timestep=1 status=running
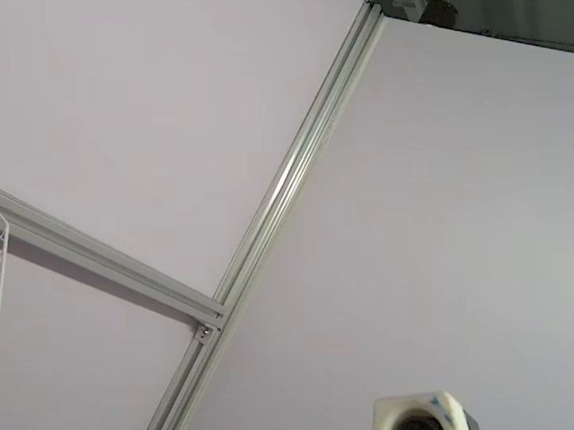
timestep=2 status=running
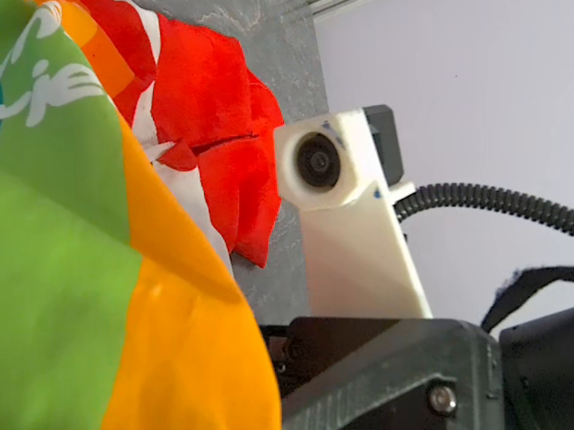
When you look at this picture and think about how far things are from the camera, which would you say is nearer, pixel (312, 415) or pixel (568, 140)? pixel (312, 415)
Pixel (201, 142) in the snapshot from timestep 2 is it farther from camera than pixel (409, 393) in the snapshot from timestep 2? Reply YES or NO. YES
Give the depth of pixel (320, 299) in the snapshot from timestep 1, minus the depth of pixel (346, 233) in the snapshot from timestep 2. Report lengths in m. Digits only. 0.586
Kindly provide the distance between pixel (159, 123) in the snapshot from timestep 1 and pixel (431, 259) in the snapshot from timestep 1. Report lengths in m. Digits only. 0.404
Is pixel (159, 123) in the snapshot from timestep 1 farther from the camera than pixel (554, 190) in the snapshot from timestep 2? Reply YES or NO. NO
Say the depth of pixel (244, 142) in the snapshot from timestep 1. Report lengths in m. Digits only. 0.781
